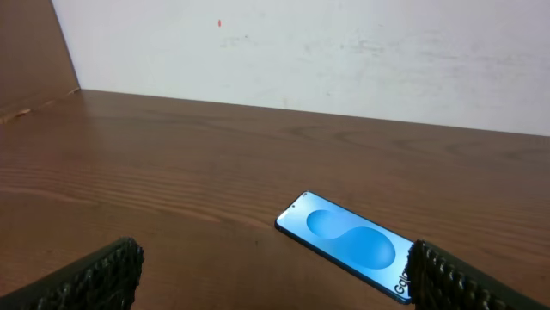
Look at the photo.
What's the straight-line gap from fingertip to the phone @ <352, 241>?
23.4 centimetres
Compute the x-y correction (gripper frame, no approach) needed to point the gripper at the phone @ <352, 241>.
right: 8.3 centimetres and down: 14.7 centimetres
